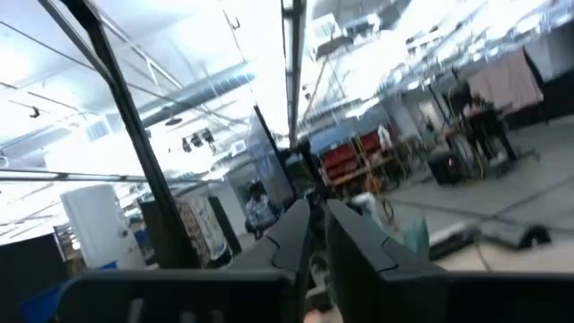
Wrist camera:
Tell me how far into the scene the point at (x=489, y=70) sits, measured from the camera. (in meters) Roughly 4.35 m
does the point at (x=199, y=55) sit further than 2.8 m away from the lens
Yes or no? Yes
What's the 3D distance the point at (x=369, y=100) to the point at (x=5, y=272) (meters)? Roughly 4.99 m
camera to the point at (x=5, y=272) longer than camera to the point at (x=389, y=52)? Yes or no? No
